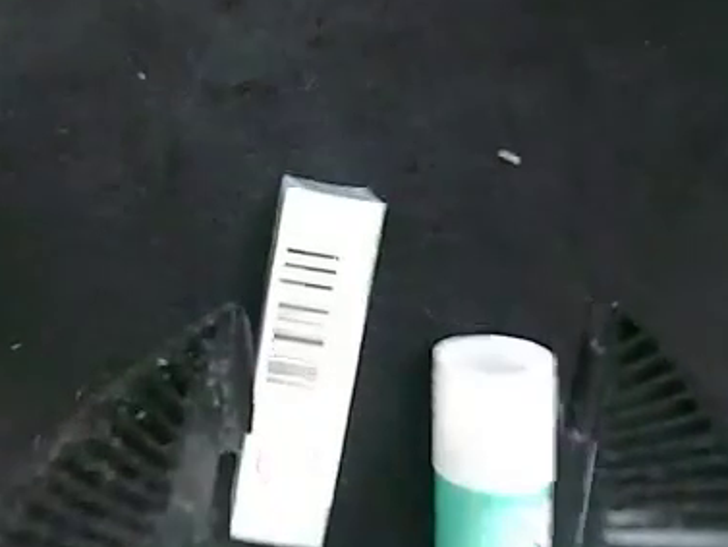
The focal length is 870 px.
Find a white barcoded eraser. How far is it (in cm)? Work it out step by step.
Location: (306, 358)
Edge pixels: (276, 545), (334, 186)
Span in pixels = √((334 − 276)² + (545 − 186)²) = 364 px
True span ≈ 6.0 cm
Depth = focal length × true span ÷ span in pixels = 870 × 6.0 ÷ 364 = 14.3 cm
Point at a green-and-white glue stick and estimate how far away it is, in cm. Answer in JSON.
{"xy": [491, 524], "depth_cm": 13.6}
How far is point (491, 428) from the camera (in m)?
0.134
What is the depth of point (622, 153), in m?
0.148
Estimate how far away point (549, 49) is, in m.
0.143
